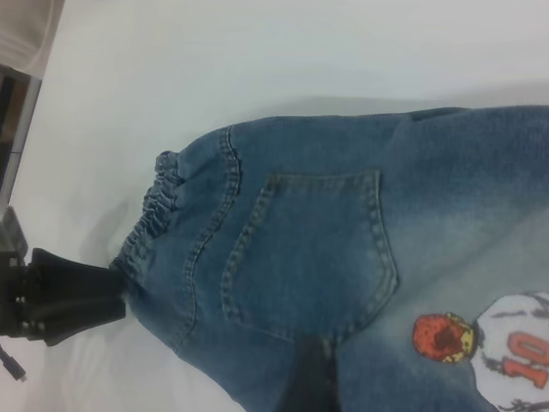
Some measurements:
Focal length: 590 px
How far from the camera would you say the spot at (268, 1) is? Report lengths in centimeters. 50.1 centimeters.
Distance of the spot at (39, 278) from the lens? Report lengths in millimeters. 423 millimeters.
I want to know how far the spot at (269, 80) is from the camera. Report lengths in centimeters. 48.0 centimeters.
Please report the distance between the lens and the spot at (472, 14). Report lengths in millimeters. 366 millimeters.
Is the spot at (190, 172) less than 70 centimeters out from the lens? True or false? True.
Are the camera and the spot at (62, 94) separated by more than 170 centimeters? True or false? False.
